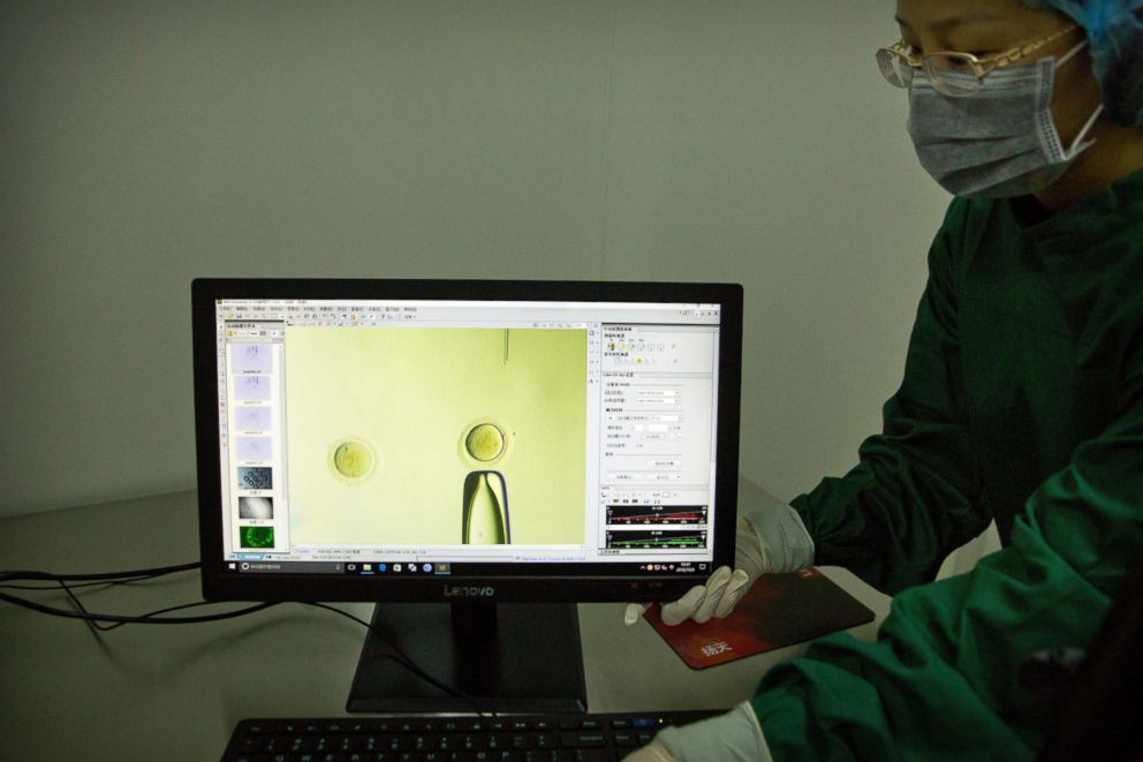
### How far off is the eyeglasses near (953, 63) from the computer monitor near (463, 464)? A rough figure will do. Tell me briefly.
Close to 20 inches.

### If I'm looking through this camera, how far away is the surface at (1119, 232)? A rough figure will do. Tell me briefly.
I'd say 36 inches.

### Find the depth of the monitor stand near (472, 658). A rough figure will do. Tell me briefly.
I'd estimate 41 inches.

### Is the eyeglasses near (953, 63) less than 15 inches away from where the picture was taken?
no

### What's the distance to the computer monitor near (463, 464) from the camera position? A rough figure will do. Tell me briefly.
Roughly 40 inches.

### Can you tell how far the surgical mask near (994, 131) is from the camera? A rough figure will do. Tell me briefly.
36 inches or so.

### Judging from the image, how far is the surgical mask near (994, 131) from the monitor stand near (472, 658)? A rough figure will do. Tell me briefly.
approx 25 inches

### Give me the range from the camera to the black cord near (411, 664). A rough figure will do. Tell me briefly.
About 41 inches.

